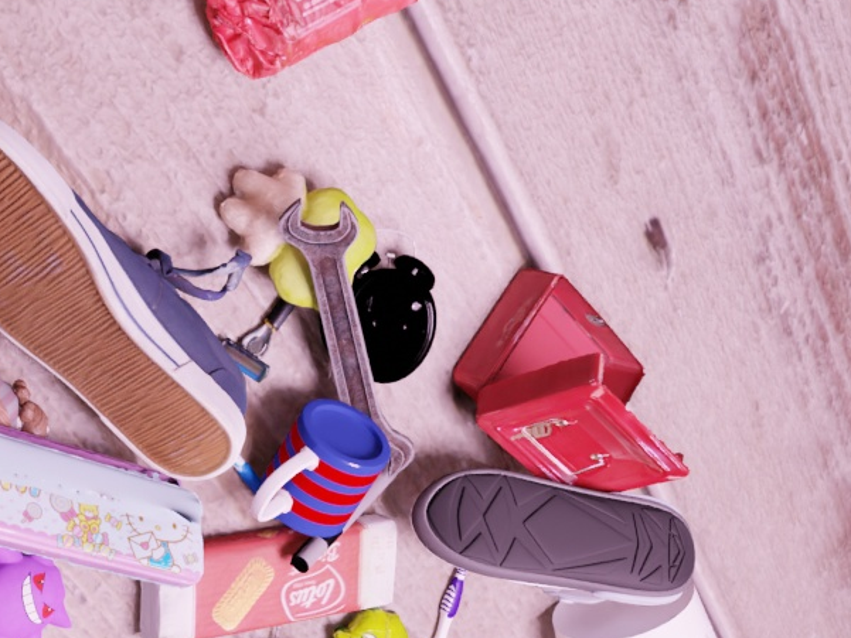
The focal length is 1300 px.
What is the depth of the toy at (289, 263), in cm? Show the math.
Edges: (257, 171), (348, 282)
Actual size ~ 10.5 cm
Apparent size = sqrt((348 - 257)**2 + (282 - 171)**2) = 144 px
Distance = focal length * actual size / apparent size = 1300 * 10.5 / 144 = 94.8 cm
